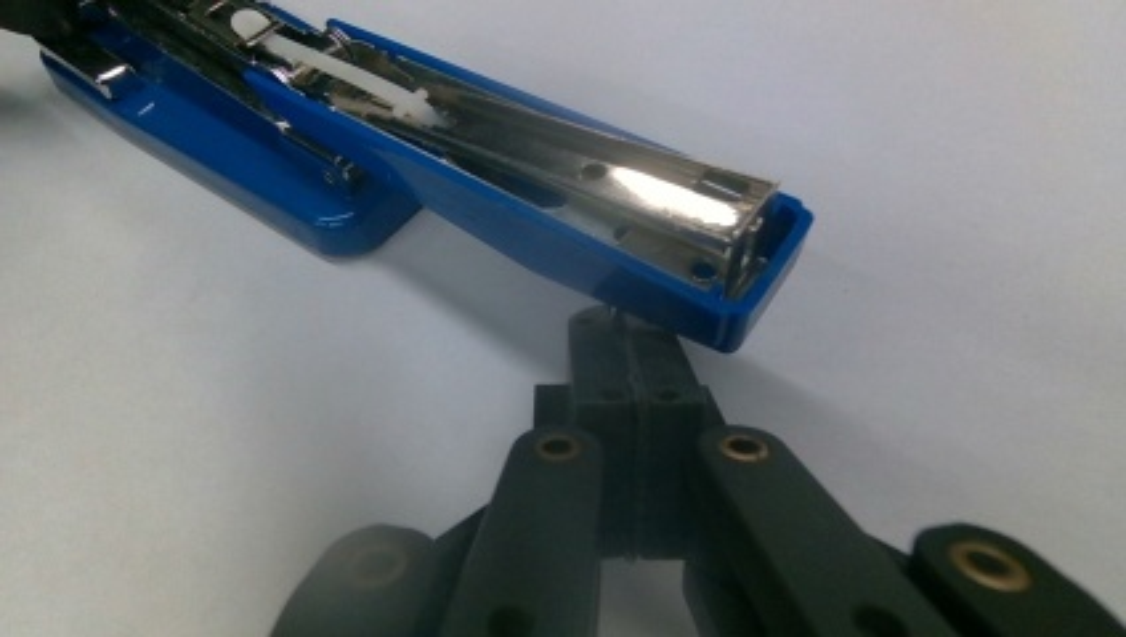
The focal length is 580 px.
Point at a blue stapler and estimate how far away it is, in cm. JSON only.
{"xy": [338, 128], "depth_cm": 11.4}
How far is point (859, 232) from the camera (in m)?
0.133
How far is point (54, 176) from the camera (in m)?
0.151
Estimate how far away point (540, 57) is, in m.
0.171
